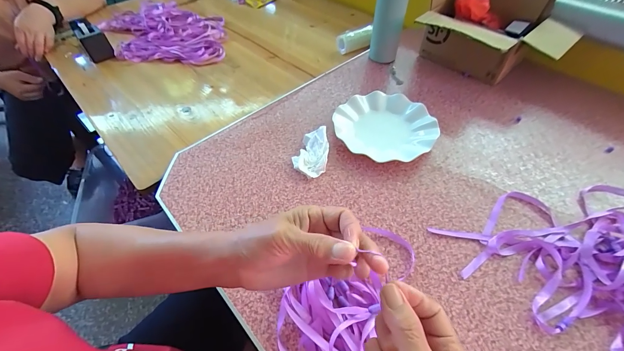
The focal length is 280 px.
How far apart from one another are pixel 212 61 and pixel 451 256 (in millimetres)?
726

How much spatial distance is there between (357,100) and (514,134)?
11.72 inches

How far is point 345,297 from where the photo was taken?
0.347 m

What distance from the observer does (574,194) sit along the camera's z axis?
17.41 inches

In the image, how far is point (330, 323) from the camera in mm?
320

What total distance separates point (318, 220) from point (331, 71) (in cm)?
49.4

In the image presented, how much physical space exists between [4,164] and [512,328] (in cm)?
212.5

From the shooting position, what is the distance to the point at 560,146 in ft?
1.643

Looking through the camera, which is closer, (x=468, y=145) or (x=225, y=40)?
(x=468, y=145)

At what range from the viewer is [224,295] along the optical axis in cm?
35.7

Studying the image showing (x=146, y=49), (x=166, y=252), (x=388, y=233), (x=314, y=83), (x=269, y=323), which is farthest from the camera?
(x=146, y=49)

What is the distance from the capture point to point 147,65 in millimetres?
759

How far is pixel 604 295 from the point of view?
0.347m

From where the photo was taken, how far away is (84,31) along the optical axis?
74.0 centimetres

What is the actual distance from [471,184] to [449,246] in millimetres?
126

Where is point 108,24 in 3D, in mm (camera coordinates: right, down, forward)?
(-632, -468, 870)

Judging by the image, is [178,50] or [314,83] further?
[178,50]

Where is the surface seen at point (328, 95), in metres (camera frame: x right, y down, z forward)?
(0.037, -0.175, 0.614)

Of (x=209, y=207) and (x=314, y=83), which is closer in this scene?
(x=209, y=207)

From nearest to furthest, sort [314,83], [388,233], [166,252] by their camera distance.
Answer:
[166,252]
[388,233]
[314,83]

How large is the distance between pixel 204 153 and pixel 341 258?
1.246ft

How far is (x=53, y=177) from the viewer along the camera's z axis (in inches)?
41.32

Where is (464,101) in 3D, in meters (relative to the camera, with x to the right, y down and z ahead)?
(0.319, -0.153, 0.585)
